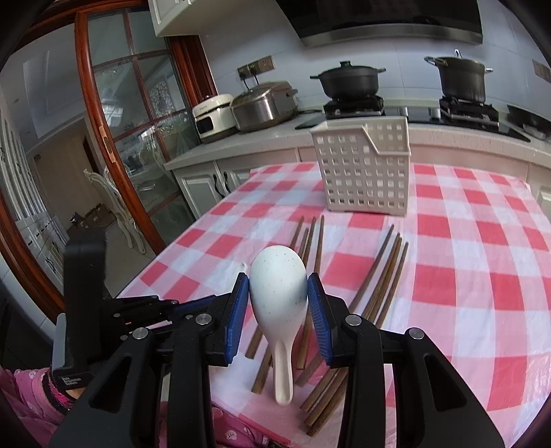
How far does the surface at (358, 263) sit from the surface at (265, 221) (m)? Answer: 0.204 m
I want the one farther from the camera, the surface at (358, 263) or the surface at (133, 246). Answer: The surface at (133, 246)
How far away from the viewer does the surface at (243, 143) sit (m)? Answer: 0.696 m
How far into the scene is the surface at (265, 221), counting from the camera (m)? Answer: 0.404 m
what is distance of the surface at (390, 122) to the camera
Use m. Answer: 0.283 m
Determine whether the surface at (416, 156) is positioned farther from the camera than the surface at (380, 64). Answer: Nope
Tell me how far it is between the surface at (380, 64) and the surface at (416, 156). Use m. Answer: 0.677 m
